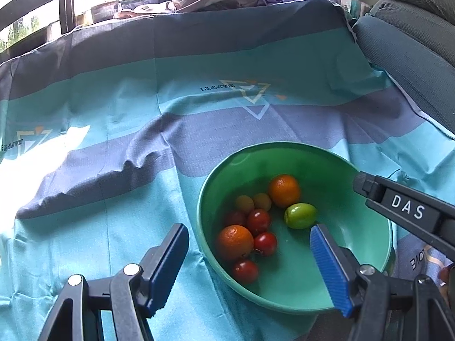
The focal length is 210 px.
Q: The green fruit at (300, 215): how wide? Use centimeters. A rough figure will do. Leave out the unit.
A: 4
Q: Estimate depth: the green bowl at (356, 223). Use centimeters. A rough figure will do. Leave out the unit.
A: 24
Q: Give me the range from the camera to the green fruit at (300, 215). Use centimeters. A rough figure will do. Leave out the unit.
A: 24
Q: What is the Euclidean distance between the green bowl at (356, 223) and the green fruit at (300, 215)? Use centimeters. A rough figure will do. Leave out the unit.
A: 7
